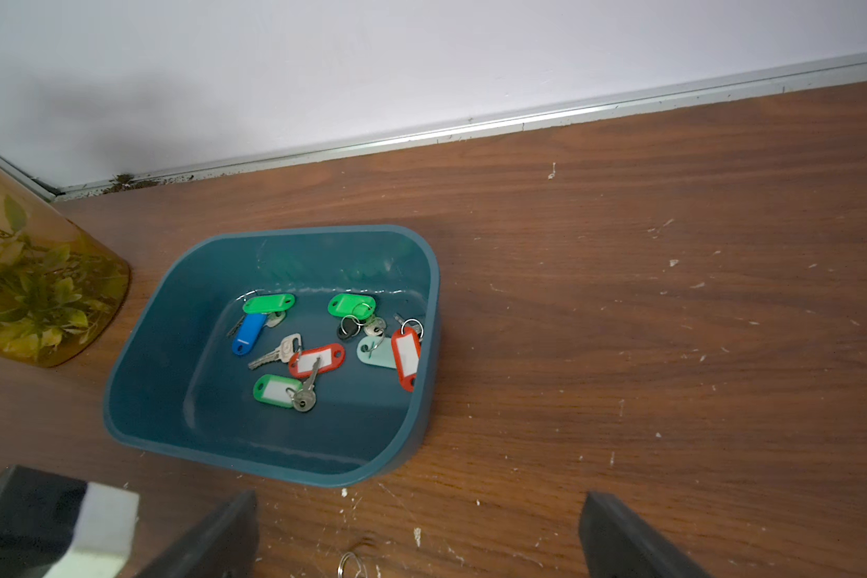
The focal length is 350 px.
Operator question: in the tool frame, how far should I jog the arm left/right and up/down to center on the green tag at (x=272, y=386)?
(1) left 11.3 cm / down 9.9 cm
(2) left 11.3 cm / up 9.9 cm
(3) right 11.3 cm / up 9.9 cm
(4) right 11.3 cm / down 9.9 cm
1
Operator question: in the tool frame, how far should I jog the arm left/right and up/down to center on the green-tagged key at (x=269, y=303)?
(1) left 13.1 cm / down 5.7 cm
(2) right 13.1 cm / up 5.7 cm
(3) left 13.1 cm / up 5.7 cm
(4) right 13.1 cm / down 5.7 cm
1
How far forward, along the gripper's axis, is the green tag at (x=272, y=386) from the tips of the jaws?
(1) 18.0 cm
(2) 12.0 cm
1
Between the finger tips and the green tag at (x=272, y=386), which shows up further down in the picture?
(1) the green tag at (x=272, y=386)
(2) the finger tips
2
